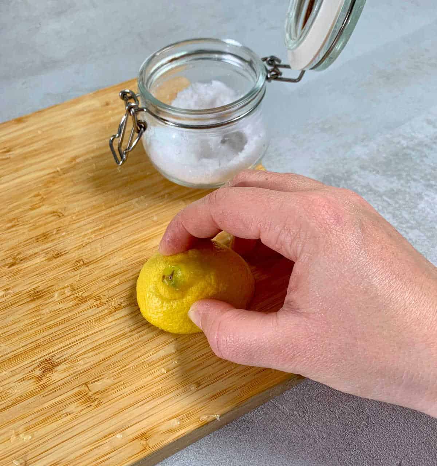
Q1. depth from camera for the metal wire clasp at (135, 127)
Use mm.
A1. 502 millimetres

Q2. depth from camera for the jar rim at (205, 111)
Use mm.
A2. 471 millimetres

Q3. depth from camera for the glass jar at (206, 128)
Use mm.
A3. 482 millimetres

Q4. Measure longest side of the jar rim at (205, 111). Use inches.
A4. 3.1 inches

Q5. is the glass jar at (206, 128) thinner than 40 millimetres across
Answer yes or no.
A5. No

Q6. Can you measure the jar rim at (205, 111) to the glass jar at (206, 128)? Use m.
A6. 0.014 metres

